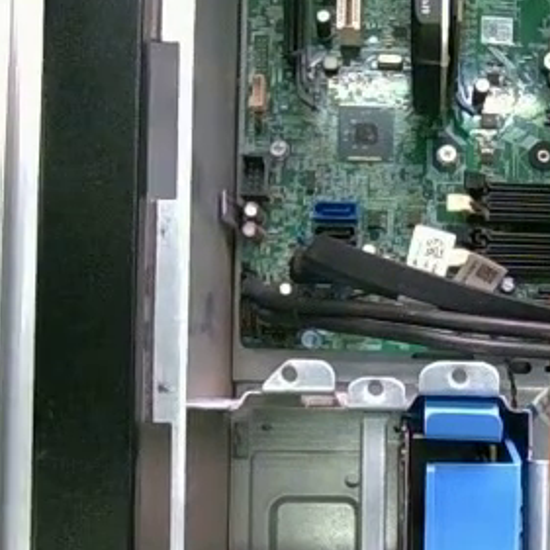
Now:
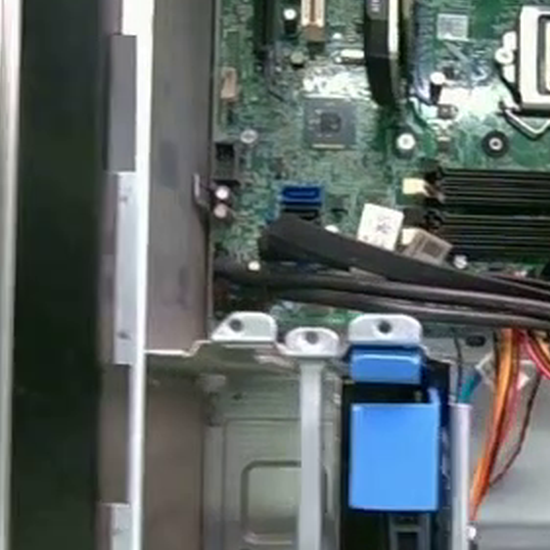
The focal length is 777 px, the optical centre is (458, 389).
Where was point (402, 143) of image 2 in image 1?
[443, 155]
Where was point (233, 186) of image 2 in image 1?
[262, 202]
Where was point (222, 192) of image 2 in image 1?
[250, 209]
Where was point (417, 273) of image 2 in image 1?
[472, 301]
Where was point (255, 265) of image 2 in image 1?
[286, 288]
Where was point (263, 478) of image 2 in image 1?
[293, 514]
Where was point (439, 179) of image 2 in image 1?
[485, 194]
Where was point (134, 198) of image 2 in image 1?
[174, 230]
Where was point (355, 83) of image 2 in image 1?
[392, 90]
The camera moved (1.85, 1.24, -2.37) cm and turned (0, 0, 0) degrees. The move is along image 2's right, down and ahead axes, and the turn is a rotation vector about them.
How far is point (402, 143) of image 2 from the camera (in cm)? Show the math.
In image 1: (443, 155)
Lens distortion: small
Without the rotation = (443, 155) rotated by (0, 0, 0) degrees = (443, 155)
Parallax in x = 443 - 402 = 41 px
Pixels from centre = 443 - 458 = -15 px
Depth = (focal length * move right - pixels from centre * move ahead) / parallax = (777 * 1.85 - (-15) * (-2.37)) / 41 = (1437.45 - 35.55) / 41 = 1401.9 / 41 = 34.2 cm
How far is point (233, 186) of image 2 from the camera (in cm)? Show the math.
In image 1: (262, 202)
Lens distortion: small
Without the rotation = (262, 202) rotated by (0, 0, 0) degrees = (262, 202)
Parallax in x = 262 - 233 = 29 px
Pixels from centre = 262 - 458 = -196 px
Depth = (focal length * move right - pixels from centre * move ahead) / parallax = (777 * 1.85 - (-196) * (-2.37)) / 29 = (1437.45 - 464.52) / 29 = 972.93 / 29 = 33.5 cm
